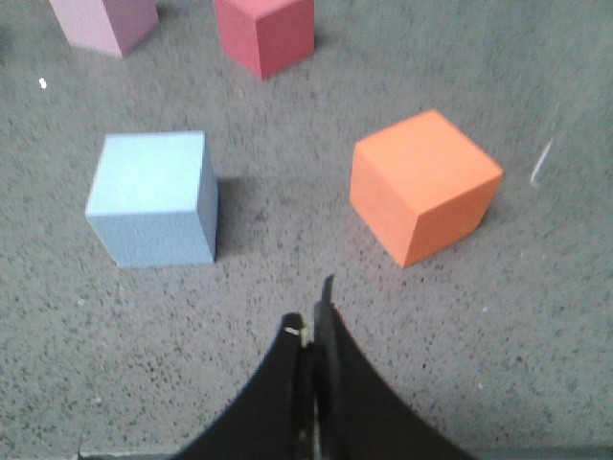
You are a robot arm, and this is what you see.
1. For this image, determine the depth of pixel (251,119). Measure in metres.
The range from the camera to pixel (251,119) is 0.378 metres.
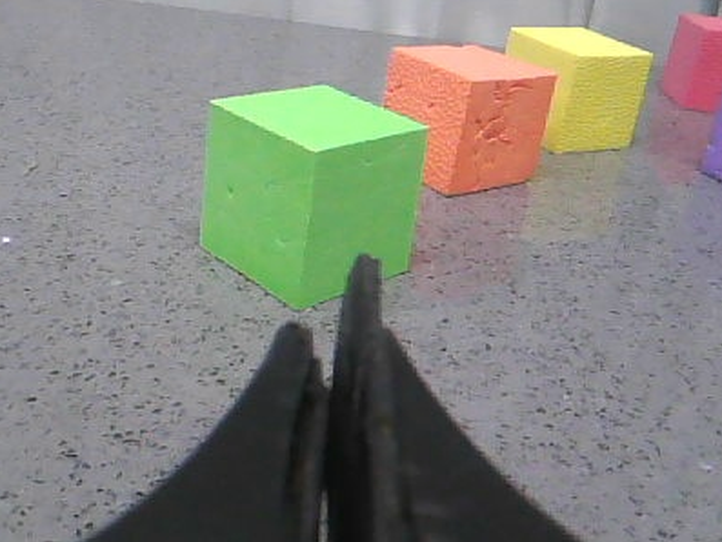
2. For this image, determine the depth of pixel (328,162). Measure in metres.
The range from the camera to pixel (328,162) is 0.301 metres.
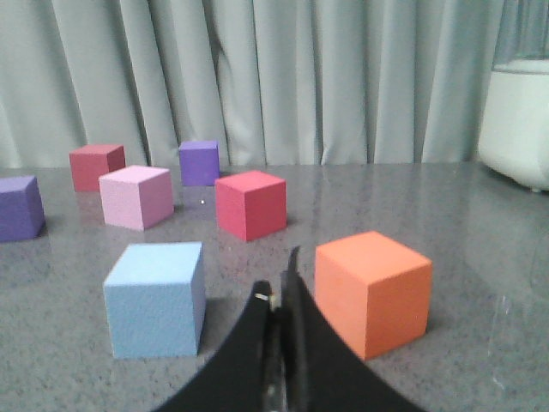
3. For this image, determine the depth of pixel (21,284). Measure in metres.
The range from the camera to pixel (21,284) is 0.399 metres.
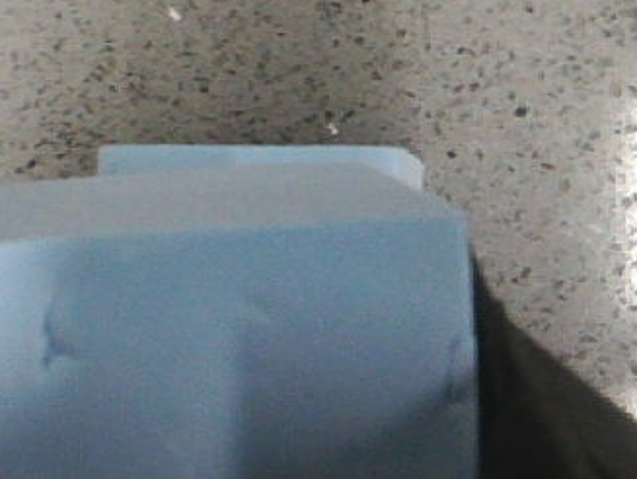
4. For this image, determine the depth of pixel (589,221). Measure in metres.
The range from the camera to pixel (589,221) is 0.223 metres.
